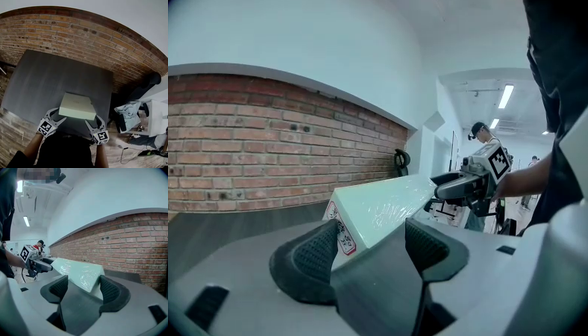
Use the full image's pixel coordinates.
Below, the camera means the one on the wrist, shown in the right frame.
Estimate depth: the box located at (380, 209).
Roughly 4.0 in.

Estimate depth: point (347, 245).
Roughly 3.2 in.

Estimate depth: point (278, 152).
Roughly 18.4 in.

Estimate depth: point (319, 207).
Roughly 23.8 in.

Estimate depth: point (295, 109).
Roughly 19.1 in.

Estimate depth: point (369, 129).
Roughly 35.1 in.

